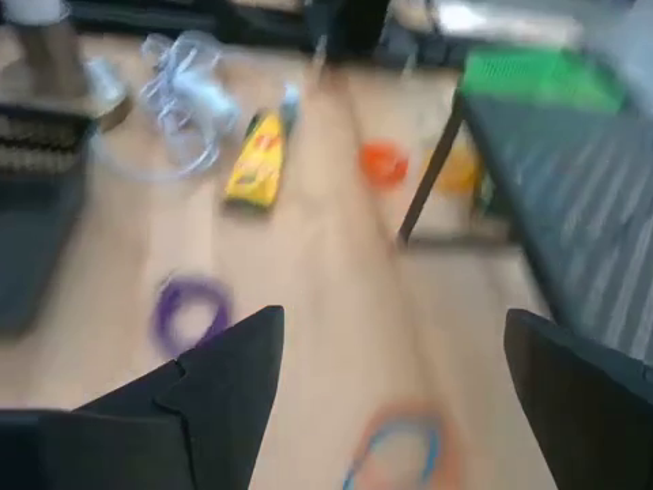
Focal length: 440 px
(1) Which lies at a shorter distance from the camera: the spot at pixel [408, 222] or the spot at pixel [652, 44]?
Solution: The spot at pixel [408, 222]
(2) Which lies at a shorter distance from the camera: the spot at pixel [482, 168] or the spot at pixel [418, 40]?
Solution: The spot at pixel [482, 168]
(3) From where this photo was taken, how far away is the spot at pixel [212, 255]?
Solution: 32.5 centimetres
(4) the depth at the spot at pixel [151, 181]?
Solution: 35.8 centimetres
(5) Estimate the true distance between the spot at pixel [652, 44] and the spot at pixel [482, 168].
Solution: 378.9 centimetres
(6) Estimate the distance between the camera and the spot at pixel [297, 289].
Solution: 31.8 centimetres
